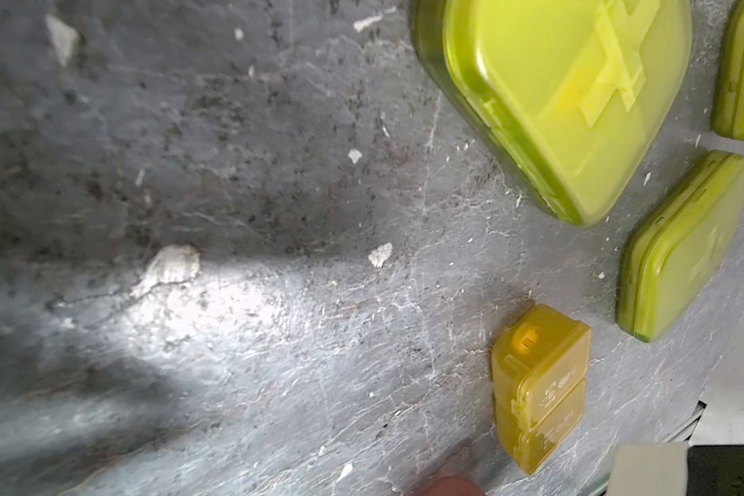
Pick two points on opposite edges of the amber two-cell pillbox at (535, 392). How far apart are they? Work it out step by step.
Actual span ≈ 6.7 cm
Edges: (528, 474), (544, 305)
Apparent span = √((544 − 528)² + (474 − 305)²) = 170 px
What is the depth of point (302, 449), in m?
0.130
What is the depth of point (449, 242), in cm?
13.8
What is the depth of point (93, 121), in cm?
7.1
